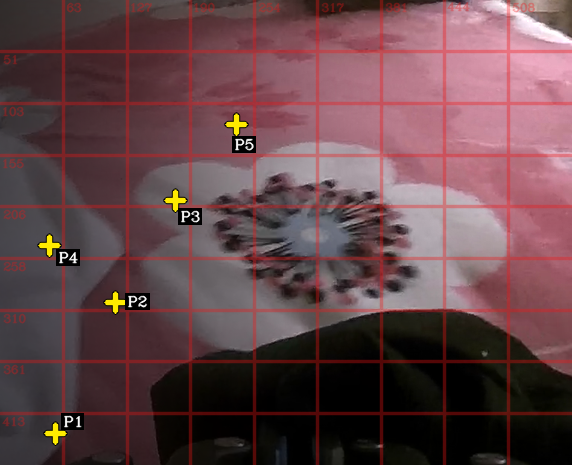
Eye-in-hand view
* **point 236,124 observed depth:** 48 centimeters
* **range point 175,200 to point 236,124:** 12 centimeters
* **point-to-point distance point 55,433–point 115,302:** 9 centimeters
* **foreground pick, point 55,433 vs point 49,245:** point 55,433
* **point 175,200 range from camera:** 40 centimeters
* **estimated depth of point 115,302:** 33 centimeters
